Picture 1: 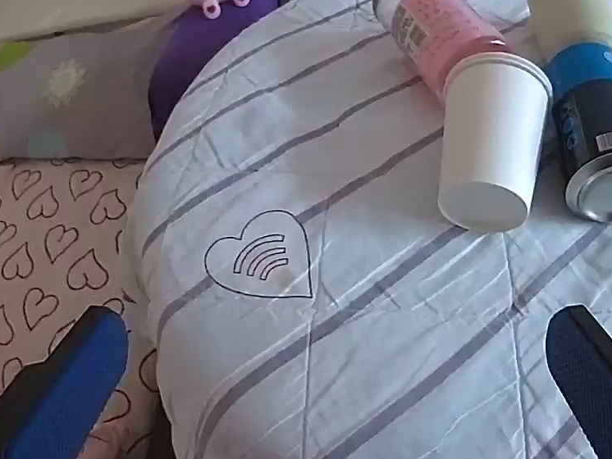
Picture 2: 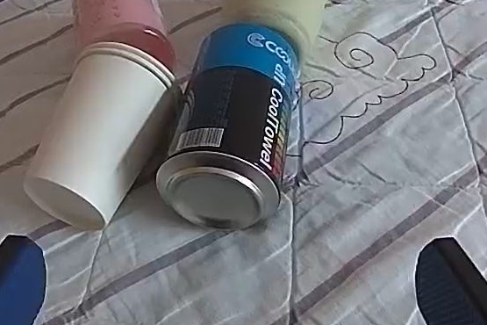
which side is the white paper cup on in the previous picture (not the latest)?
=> right
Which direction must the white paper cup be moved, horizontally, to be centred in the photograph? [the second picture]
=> right
